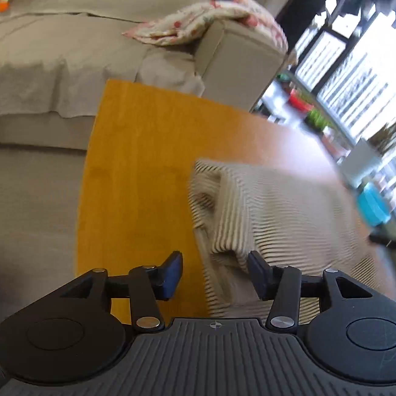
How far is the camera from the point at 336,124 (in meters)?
2.184

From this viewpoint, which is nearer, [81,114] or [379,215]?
[81,114]

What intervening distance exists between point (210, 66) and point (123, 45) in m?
0.311

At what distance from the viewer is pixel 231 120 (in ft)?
1.323

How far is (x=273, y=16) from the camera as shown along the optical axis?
31.69 inches

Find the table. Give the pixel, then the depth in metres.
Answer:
[141,170], 0.253 metres

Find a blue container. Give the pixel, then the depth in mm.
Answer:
[372, 207], 1454 mm

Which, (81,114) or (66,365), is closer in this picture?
(66,365)

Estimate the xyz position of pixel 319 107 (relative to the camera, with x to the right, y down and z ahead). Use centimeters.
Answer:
(148.6, -114.1, 237.1)

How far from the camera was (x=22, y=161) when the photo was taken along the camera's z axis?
2.330 ft

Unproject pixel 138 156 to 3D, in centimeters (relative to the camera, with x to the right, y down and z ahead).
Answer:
(-7.2, -4.9, 26.3)

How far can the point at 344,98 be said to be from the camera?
2.145 metres

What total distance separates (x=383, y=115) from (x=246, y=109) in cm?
206.2

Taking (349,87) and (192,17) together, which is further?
(349,87)

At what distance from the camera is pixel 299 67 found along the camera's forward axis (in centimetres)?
281.5

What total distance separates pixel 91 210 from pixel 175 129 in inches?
6.90

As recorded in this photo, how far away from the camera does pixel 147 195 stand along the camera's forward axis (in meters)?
0.237

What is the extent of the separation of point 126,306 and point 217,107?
0.372 m

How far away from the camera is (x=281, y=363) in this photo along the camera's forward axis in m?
0.043
